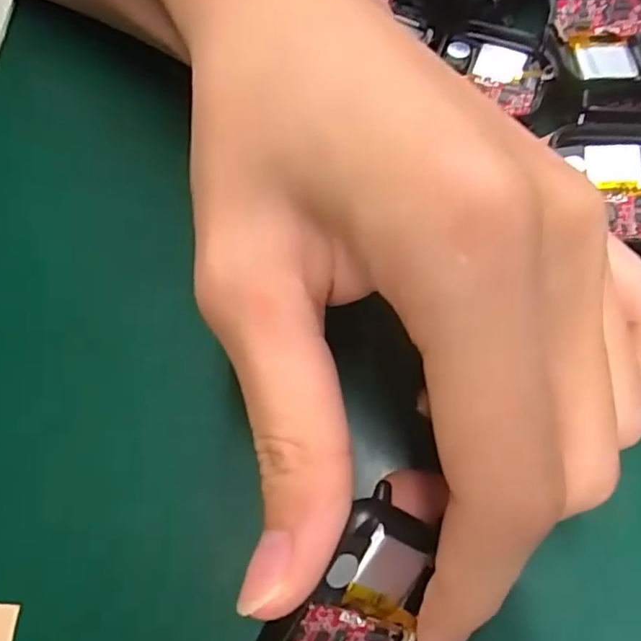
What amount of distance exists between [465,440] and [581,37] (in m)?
0.152

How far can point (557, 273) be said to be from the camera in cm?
10.0

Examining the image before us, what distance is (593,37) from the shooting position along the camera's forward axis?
7.25 inches

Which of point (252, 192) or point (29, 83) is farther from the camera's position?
point (29, 83)

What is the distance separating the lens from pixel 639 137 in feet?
0.569

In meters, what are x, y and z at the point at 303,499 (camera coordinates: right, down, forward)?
(-0.003, 0.033, 0.104)

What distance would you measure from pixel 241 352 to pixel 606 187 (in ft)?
0.406

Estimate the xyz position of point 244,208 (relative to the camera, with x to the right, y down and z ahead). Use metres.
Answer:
(-0.014, -0.021, 0.116)

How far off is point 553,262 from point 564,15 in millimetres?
129

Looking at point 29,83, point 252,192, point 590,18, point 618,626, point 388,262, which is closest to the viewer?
point 388,262

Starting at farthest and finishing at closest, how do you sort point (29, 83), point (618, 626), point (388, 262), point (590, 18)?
1. point (618, 626)
2. point (29, 83)
3. point (590, 18)
4. point (388, 262)

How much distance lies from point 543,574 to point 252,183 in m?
0.477

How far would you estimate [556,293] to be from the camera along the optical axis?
10.0cm

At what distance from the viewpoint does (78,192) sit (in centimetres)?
20.9

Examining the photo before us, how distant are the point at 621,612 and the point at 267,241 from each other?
0.493m

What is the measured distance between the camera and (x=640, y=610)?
17.20 inches

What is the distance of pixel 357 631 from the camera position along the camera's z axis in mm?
116

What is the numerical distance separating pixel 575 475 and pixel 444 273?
50 millimetres

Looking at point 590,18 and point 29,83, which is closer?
point 590,18

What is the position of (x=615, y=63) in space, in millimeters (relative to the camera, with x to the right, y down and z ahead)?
(90, -78, 178)

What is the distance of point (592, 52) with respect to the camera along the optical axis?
18.0 cm

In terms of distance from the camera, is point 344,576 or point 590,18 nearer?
point 344,576

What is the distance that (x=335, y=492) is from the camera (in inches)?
4.14
